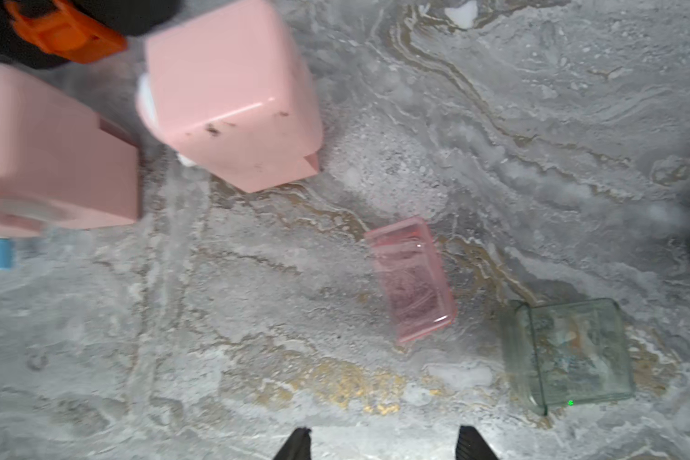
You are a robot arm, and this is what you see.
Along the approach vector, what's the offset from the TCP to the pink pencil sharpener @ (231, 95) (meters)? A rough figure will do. Close to 0.09 m.
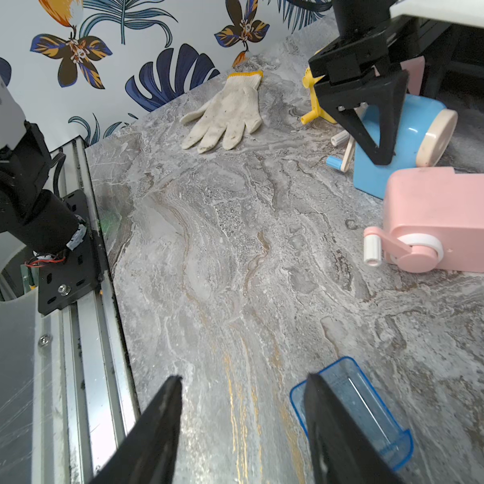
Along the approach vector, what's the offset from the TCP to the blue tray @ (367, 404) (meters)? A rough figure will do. Close to 0.06 m.
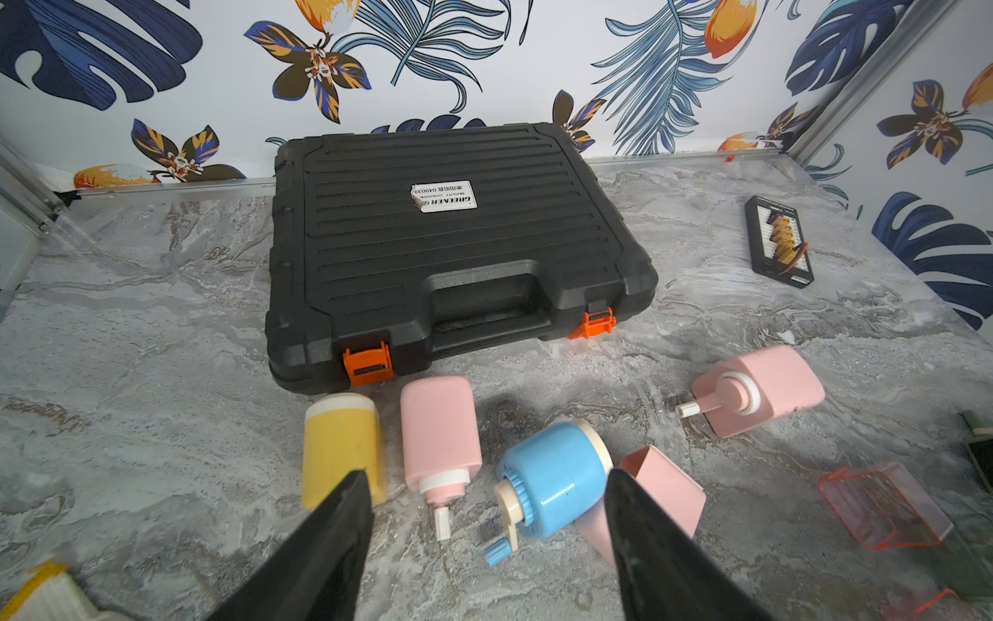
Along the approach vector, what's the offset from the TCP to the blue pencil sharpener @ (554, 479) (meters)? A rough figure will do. Close to 0.09 m.
